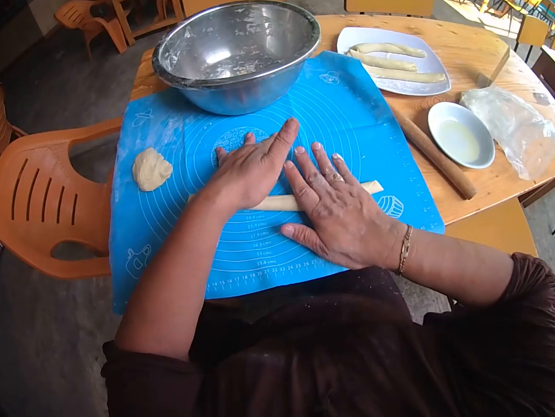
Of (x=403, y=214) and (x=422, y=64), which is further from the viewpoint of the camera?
(x=422, y=64)

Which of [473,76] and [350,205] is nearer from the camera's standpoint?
[350,205]

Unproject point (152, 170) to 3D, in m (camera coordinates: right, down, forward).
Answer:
(-0.185, -0.053, 0.359)

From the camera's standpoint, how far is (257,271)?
1.046 feet

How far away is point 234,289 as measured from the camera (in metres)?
0.32

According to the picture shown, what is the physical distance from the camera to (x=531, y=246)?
0.55m

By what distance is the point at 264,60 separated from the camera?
18.43 inches

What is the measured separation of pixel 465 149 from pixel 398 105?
0.14 meters

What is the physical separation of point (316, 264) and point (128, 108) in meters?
0.46

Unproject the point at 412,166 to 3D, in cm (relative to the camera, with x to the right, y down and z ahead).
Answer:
(20.2, -6.2, 36.1)

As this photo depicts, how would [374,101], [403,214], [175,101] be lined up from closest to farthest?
[403,214] → [374,101] → [175,101]

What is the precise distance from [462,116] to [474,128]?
30mm

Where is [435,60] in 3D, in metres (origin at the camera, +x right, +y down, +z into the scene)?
(0.336, -0.320, 0.434)

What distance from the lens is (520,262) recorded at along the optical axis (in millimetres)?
204

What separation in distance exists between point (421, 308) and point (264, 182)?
96.3 centimetres

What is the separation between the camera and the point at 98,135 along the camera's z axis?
44.75 inches

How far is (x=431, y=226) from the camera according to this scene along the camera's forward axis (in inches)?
12.81

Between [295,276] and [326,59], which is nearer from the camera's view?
[295,276]

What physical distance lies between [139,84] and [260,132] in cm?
32.4

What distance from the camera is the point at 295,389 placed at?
0.22m

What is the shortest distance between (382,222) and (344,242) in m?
0.05

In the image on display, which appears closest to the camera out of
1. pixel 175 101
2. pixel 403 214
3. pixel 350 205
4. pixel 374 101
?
pixel 350 205

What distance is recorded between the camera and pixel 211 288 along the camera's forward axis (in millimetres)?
316
